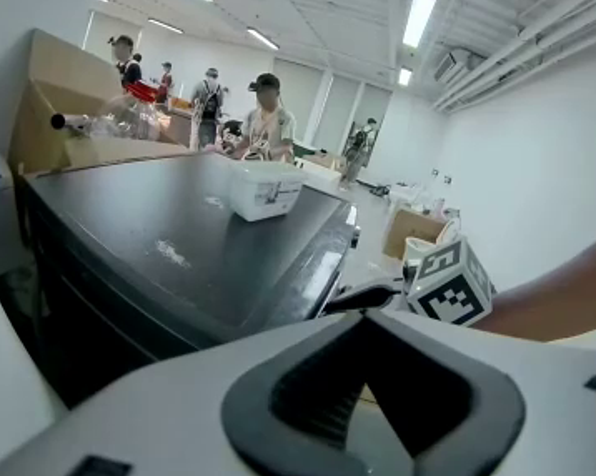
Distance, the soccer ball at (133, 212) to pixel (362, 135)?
not in the image
